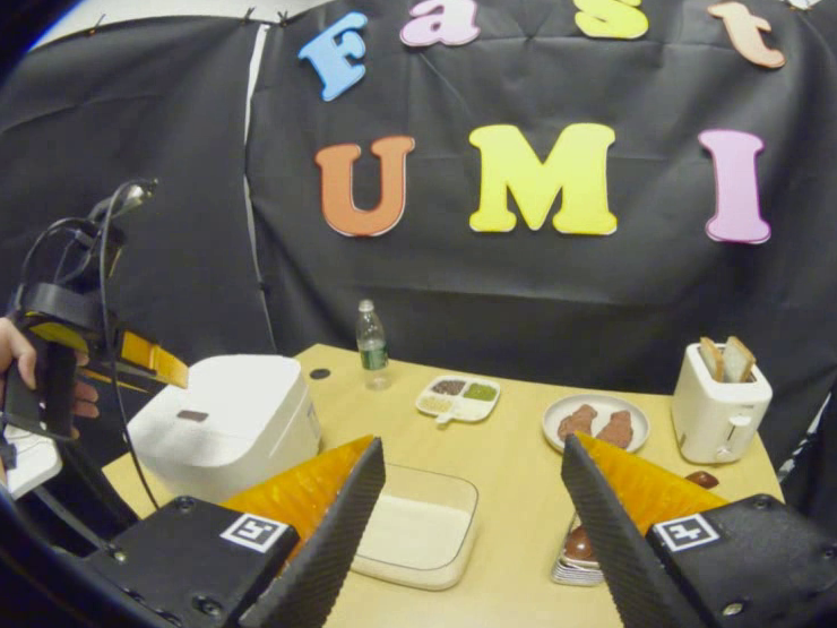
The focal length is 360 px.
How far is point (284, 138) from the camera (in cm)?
99.3
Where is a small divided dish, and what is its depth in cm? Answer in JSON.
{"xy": [460, 397], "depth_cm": 77.3}
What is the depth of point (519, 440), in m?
0.63
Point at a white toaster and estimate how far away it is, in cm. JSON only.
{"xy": [717, 409], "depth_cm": 44.5}
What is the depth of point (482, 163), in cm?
87.0
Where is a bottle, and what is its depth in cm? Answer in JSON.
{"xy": [370, 326], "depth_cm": 77.3}
